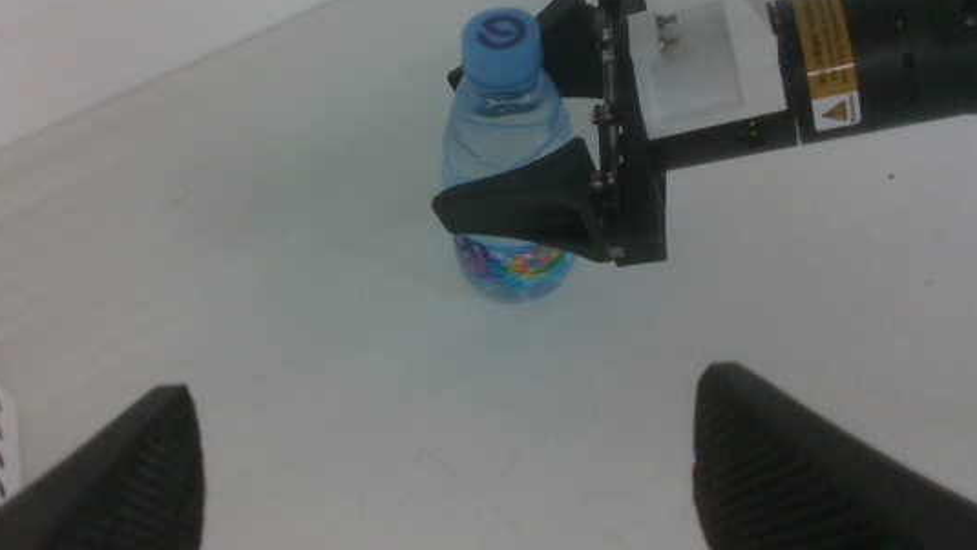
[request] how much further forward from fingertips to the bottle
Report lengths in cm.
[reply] Approximately 25.1 cm
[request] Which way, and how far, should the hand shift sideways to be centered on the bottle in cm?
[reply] 3.2 cm right
